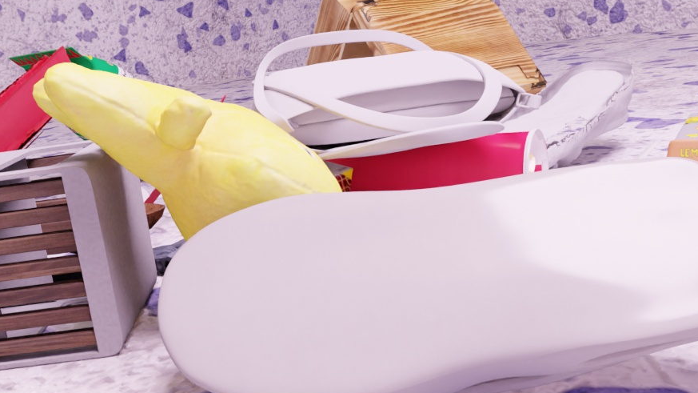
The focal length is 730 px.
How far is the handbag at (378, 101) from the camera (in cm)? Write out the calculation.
Edge pixels: (256, 110), (513, 80)
True size ≈ 18.4 cm
Size in the image = √((513 - 256)² + (110 - 80)²) = 259 px
Distance from the camera = focal length · true size / size in the image = 730 · 18.4 / 259 = 51.9 cm
